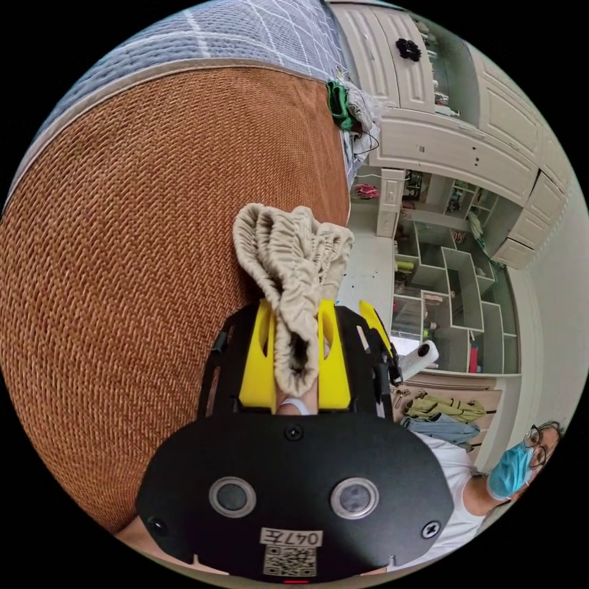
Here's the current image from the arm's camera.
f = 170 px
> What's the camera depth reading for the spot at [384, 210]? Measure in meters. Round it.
Somewhere near 2.2m.
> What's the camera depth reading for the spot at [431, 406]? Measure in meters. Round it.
Somewhere near 1.6m.
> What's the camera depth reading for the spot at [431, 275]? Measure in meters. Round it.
Somewhere near 2.6m.
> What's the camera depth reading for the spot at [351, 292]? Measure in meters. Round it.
Somewhere near 2.6m.
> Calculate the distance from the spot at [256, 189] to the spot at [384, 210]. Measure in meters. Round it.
My estimate is 2.7m.
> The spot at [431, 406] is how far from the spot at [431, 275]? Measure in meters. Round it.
Around 2.3m.
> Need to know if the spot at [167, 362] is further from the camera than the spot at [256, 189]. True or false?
False.
